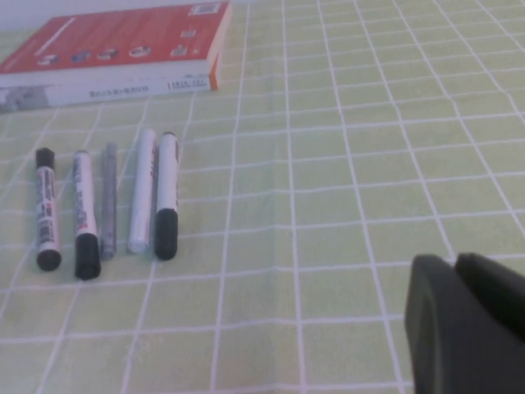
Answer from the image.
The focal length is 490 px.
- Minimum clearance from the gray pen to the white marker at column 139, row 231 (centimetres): 1.0 centimetres
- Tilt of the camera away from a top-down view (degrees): 51°
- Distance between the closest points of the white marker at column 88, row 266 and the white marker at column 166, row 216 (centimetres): 3.6 centimetres
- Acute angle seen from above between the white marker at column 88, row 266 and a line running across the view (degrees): 74°
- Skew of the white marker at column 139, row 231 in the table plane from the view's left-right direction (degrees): 83°
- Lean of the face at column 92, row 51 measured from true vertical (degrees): 89°
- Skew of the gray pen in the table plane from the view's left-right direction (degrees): 77°
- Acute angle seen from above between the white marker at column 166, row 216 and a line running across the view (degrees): 83°
